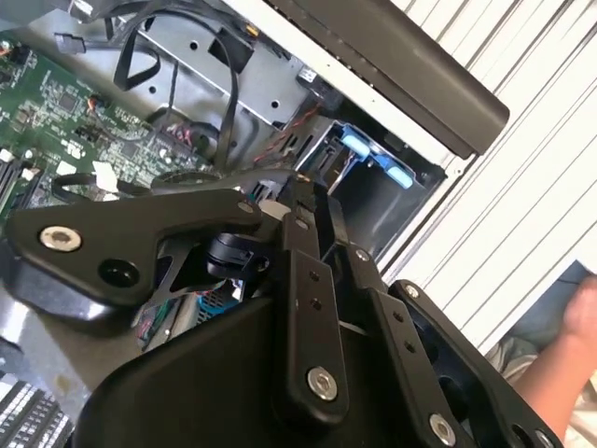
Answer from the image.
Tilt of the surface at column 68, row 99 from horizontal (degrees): 3
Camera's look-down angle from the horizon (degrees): 69
